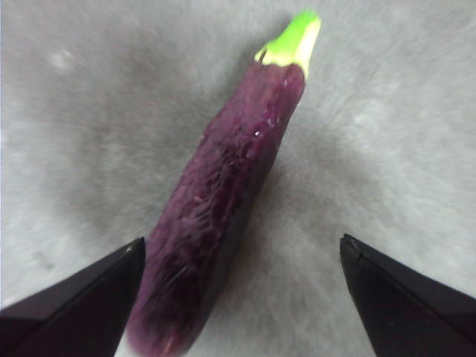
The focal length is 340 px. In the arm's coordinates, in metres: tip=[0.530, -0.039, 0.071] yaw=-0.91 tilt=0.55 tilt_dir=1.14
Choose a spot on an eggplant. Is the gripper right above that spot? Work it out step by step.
Eggplant: pixel (223, 201)
Going straight down, the gripper lands at: (269, 240)
Gap right in the picture ≈ -0.013 m
Gap up in the picture ≈ 0.019 m
Picture right, in the arm's axes = (cos(yaw), sin(yaw)) = (cos(-0.91), sin(-0.91)) = (0.614, -0.790)
Picture up, in the arm's axes = (-sin(yaw), cos(yaw)) = (0.790, 0.614)
Move = gap right × picture right + gap up × picture up = -0.013 × (0.614, -0.790) + 0.019 × (0.790, 0.614) = (0.007, 0.022) m
Target = tip + move = (0.530, -0.039) + (0.007, 0.022) = (0.537, -0.017) m
Distance to move = √(0.007² + 0.022²) = 0.023 m
Lined up (within 0.02 m)? 0.023 ≥ 0.02, so no
